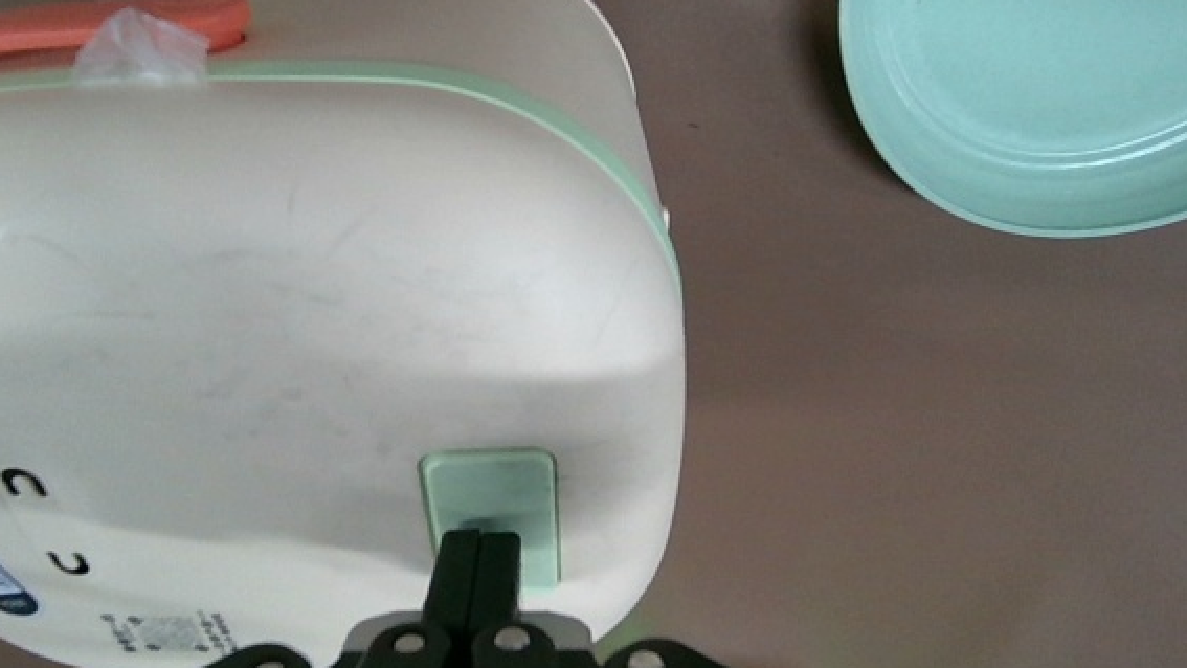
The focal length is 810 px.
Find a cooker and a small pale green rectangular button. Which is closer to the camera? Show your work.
Cooker: pixel (258, 340), depth ≈ 13.7 cm
Small pale green rectangular button: pixel (490, 509), depth ≈ 15.7 cm
Depths: 13.7 < 15.7
Closer to the camera: cooker
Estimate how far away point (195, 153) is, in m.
0.13
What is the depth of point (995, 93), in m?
0.29
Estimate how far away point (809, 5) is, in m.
0.28
